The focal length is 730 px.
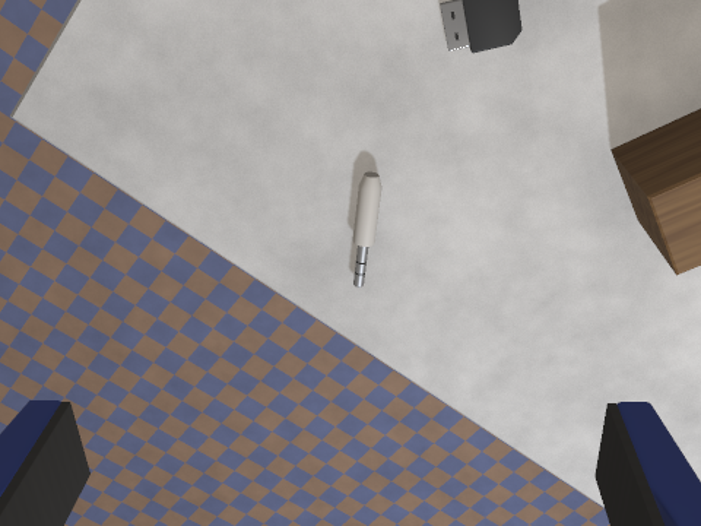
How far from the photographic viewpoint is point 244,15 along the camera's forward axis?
369mm

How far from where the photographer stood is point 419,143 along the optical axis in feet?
1.305

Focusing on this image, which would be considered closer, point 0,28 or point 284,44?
point 284,44

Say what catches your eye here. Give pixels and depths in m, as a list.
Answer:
- plug [481,24]: 0.357 m

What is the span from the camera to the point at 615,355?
1.513 feet

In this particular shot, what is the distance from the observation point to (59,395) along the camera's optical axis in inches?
51.25

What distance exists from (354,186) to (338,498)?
3.638ft

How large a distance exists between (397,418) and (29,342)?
0.641 meters

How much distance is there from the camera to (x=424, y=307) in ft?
1.474

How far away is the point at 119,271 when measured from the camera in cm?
117.4

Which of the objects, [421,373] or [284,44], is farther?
[421,373]

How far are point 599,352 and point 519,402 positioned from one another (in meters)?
0.063

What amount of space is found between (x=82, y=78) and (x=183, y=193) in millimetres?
79

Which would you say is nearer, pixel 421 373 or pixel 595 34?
pixel 595 34

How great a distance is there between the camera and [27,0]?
97.9 cm

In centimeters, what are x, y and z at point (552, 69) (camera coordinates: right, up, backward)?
(10.6, 10.1, -37.5)

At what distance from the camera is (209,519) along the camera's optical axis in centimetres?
144.1

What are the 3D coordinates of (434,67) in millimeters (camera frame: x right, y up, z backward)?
(44, 102, -377)
